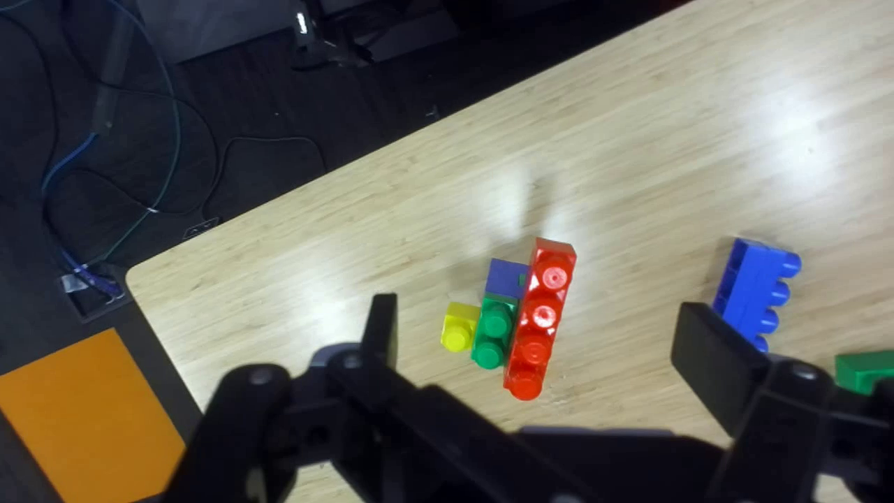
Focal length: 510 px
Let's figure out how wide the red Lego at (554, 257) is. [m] roughly 0.03m
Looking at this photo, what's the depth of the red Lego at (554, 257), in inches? roughly 16in
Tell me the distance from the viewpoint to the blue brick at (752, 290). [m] roughly 0.52m
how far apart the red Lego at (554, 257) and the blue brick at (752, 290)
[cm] roughly 26cm
